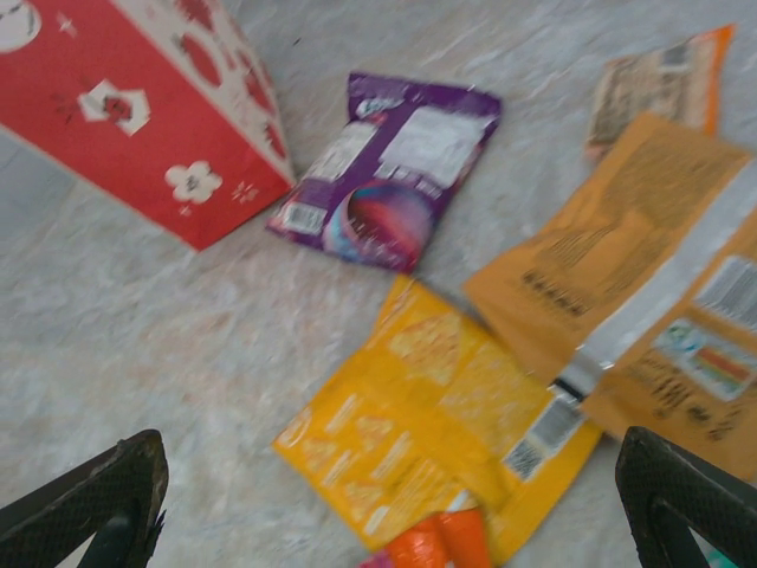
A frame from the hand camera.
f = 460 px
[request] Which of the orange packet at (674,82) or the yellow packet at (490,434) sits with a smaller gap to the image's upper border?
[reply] The orange packet
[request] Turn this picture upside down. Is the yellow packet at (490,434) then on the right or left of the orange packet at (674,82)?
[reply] Right
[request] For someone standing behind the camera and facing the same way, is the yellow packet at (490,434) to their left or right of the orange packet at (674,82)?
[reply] Left
